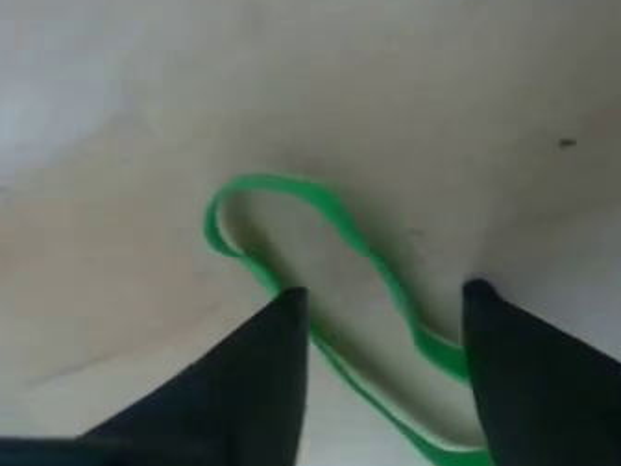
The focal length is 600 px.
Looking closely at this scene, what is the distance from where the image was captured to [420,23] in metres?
0.068

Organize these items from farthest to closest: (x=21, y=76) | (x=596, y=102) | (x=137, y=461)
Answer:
(x=21, y=76) > (x=596, y=102) > (x=137, y=461)

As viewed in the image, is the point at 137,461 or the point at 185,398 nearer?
the point at 137,461

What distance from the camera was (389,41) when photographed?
0.230ft

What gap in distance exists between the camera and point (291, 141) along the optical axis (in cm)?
7.7

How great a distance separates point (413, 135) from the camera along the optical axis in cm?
7.5

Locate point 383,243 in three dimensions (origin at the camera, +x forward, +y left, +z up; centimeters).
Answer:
(8.1, -1.0, -0.1)

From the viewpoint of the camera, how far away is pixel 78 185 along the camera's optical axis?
9.4 cm

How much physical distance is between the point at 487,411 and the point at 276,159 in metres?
0.050

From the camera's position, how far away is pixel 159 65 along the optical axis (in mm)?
79

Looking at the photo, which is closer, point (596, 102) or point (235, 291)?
point (596, 102)

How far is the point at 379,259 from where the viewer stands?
0.081 meters

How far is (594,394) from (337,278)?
0.115ft

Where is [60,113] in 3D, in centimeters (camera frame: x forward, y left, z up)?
(8.9, 3.7, 1.8)

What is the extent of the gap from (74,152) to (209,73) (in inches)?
1.12

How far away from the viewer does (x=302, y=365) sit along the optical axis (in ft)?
0.294

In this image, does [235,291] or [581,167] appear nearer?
[581,167]

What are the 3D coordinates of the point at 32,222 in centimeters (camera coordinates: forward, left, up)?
(10.2, 4.7, 0.2)

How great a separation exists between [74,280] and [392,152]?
61mm

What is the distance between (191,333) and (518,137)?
0.199 feet

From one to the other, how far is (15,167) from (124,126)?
25mm

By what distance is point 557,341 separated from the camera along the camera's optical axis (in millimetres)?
80

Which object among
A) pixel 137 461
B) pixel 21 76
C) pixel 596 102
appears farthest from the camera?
pixel 21 76
